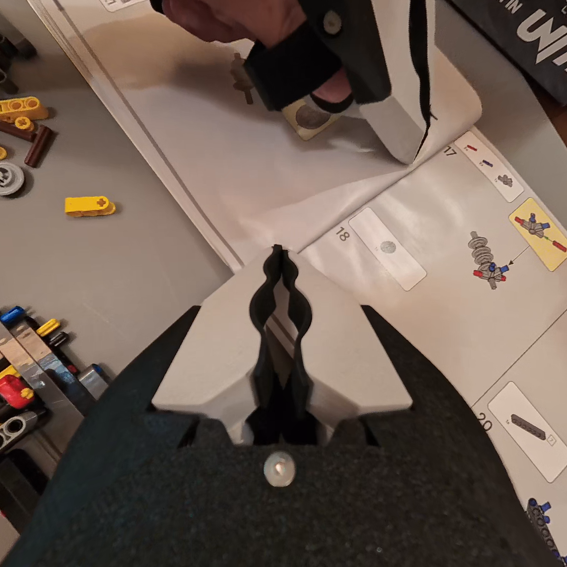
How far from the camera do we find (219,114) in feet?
0.534

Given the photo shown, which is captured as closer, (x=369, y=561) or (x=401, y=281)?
(x=369, y=561)

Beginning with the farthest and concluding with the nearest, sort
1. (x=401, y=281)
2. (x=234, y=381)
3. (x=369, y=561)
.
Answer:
(x=401, y=281), (x=234, y=381), (x=369, y=561)

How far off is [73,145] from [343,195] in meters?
0.159

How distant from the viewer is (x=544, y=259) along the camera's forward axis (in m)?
0.172

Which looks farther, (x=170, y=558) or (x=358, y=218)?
(x=358, y=218)

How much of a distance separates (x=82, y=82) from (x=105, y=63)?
1.9 cm

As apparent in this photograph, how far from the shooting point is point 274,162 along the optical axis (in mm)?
158

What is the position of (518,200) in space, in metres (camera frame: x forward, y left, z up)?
(0.177, -0.156, 0.055)

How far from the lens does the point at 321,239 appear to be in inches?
6.13

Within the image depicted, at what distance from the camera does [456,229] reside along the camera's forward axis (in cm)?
16.8

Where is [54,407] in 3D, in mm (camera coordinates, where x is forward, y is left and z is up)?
(127, 107, -58)

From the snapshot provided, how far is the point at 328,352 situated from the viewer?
0.256 ft

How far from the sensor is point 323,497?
1.80 inches

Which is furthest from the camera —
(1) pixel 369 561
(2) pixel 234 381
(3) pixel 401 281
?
(3) pixel 401 281

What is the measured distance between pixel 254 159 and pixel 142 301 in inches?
4.03

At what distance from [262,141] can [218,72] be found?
5.4 cm

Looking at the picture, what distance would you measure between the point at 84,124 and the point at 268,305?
0.518 ft

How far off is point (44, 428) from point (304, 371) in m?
0.138

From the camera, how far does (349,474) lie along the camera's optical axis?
4.9cm

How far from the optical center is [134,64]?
0.539 ft

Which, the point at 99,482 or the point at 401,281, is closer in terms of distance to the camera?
the point at 99,482

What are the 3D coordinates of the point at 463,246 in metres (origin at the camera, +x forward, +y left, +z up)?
(0.166, -0.113, 0.023)
